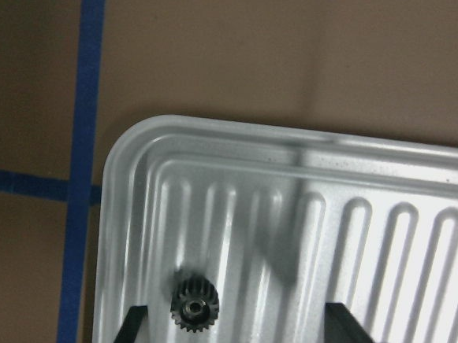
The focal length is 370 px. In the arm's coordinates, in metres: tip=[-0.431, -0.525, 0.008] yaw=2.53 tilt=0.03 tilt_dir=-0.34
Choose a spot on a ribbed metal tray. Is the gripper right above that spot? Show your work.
Ribbed metal tray: pixel (298, 219)
Where the gripper would land: (234, 306)
Gap right in the picture ≈ 0.029 m
Gap up in the picture ≈ 0.042 m
Picture right, in the arm's axes = (cos(yaw), sin(yaw)) = (cos(2.53), sin(2.53)) = (-0.819, 0.574)
Picture up, in the arm's axes = (-sin(yaw), cos(yaw)) = (-0.574, -0.819)
Move = gap right × picture right + gap up × picture up = 0.029 × (-0.819, 0.574) + 0.042 × (-0.574, -0.819) = (-0.048, -0.018) m
Goal = tip + move = (-0.431, -0.525) + (-0.048, -0.018) = (-0.479, -0.543) m
Length of the move = √((-0.048)² + (-0.018)²) = 0.051 m
Lined up (within 0.02 m)? 0.051 ≥ 0.02, so no
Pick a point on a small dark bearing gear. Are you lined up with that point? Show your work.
Small dark bearing gear: pixel (195, 299)
Where the gripper would land: (234, 306)
Gap right in the picture ≈ -0.017 m
Gap up in the picture ≈ 0.009 m
Picture right, in the arm's axes = (cos(yaw), sin(yaw)) = (cos(2.53), sin(2.53)) = (-0.819, 0.574)
Picture up, in the arm's axes = (-sin(yaw), cos(yaw)) = (-0.574, -0.819)
Move = gap right × picture right + gap up × picture up = -0.017 × (-0.819, 0.574) + 0.009 × (-0.574, -0.819) = (0.009, -0.017) m
Goal = tip + move = (-0.431, -0.525) + (0.009, -0.017) = (-0.422, -0.542) m
Length of the move = √(0.009² + (-0.017)²) = 0.019 m
Lined up (within 0.02 m)? 0.019 < 0.02, so yes
